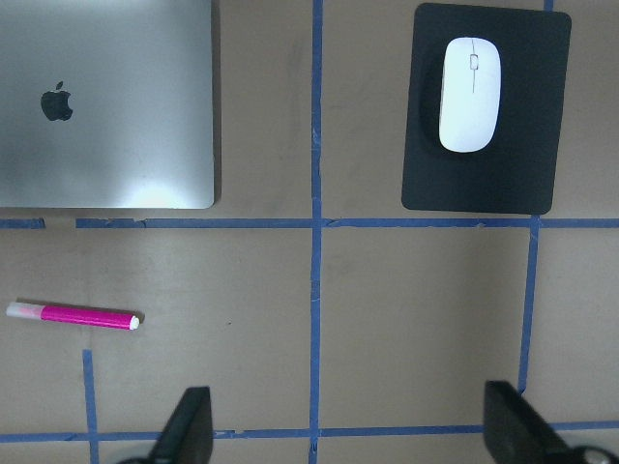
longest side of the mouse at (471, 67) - 112 millimeters
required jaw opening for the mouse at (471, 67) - 58 millimeters
